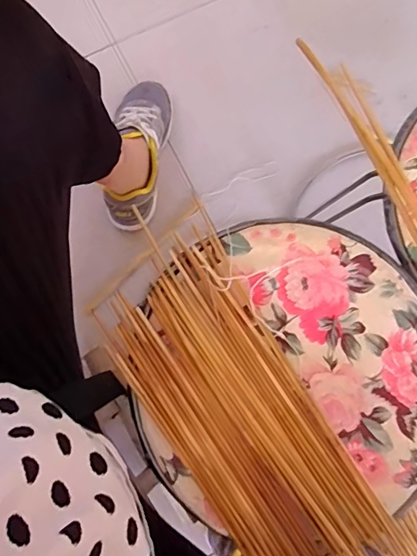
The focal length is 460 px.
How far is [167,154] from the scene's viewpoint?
765 millimetres

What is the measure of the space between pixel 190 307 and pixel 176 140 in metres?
0.43

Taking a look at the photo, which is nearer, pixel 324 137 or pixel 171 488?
pixel 171 488

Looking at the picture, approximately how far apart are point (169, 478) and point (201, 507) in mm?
35

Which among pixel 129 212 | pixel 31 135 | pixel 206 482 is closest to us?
pixel 31 135

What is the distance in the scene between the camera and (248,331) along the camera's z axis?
0.43 metres

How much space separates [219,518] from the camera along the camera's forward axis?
42.3 cm

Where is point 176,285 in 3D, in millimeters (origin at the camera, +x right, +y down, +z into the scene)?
(-31, 5, 433)

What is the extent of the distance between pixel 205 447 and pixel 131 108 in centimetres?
52.1

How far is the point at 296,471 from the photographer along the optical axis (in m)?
0.42

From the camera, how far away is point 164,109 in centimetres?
71.9

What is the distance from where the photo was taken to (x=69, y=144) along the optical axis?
0.40 metres

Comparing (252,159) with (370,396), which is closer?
(370,396)

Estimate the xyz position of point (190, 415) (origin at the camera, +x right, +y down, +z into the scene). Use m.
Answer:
(-0.017, 0.116, 0.419)

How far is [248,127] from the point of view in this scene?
77.1cm

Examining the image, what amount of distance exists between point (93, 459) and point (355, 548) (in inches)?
8.98

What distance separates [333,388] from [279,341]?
0.199 ft

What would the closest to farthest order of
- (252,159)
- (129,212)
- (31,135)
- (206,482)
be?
(31,135), (206,482), (129,212), (252,159)

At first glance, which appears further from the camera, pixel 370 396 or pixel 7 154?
pixel 370 396

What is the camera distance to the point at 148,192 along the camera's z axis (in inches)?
26.72

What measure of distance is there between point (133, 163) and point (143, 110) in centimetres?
11.3

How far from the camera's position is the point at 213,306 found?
1.409ft

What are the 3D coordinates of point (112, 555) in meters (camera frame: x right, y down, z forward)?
(-0.064, 0.175, 0.319)
